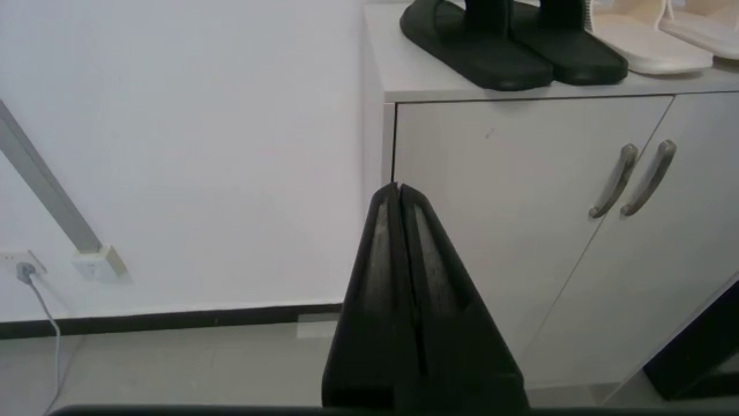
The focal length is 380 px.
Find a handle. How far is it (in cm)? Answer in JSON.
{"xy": [667, 148], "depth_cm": 33.8}
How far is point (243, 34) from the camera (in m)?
0.508
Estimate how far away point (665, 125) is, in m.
0.330
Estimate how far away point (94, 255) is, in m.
0.714
